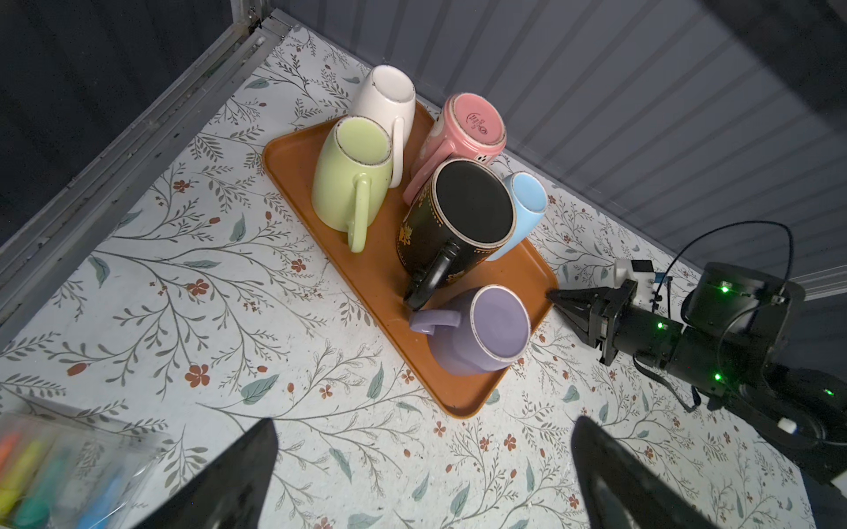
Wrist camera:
1. the move, not forward, that aims the claw at the light green mug at column 354, row 168, in inches? Return JSON. Positive means left and down.
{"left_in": 2.4, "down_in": -1.5}
2. Give the up/down error between the gripper's forward axis and the white mug at column 384, row 102, measured in the wrist camera view. Use inches. Return JSON. Count down as positive.
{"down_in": -3.6}
3. How far do I shift left or right to line up with the white mug at column 384, row 102, in inches? Return JSON. Positive means left.
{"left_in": 1.5}
4. How far ahead of the fingertips, along the gripper's axis, is the purple mug at column 489, row 346, in inches? Return JSON.
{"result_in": 7.0}
5. So how far away from us is the white mug at column 384, row 102 in this picture, in inches? Return JSON.
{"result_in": 12.6}
6. Which way should I jog the tool to line it up with the green handle at column 357, row 226, left or right? Return JSON.
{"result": "left"}
7. Q: lateral offset of the purple mug at column 489, row 346 from the end effector's fingertips. Use inches. Return JSON. Use signs: + is left.
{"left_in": -2.8}
8. Tell me the along-axis distance from the gripper's tips to the light green mug at column 354, row 168. Use inches. Return JSON.
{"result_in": 8.9}
